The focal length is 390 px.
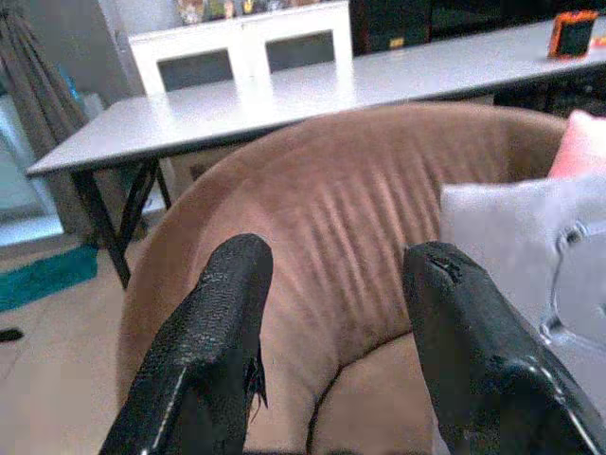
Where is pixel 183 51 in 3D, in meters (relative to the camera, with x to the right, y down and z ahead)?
(-0.380, -0.541, 1.183)

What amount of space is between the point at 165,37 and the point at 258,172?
857 mm

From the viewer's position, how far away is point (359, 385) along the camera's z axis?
0.609m

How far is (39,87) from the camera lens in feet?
4.278

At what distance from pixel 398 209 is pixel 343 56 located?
845 mm

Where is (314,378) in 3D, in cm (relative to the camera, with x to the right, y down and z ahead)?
(1.1, 21.9, 56.3)

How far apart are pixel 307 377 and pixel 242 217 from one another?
241 millimetres

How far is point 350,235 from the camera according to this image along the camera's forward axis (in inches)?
23.51

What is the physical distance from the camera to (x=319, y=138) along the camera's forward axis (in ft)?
2.033

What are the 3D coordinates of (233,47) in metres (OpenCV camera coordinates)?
(-0.230, -0.563, 1.206)

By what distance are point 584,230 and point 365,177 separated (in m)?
0.360

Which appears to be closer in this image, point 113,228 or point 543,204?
point 543,204

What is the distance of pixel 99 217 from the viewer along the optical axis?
0.799 meters

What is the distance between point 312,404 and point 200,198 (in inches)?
13.05

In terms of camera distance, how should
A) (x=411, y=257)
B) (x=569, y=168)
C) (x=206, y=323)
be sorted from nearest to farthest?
(x=206, y=323)
(x=411, y=257)
(x=569, y=168)

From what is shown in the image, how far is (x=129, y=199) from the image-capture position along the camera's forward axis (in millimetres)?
895

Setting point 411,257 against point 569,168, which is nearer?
point 411,257

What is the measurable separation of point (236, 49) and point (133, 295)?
100.4 centimetres

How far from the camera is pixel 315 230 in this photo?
0.573m

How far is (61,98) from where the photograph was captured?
1341mm

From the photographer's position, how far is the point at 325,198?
1.928ft

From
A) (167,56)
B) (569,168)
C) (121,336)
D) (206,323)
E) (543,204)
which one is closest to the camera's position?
(206,323)
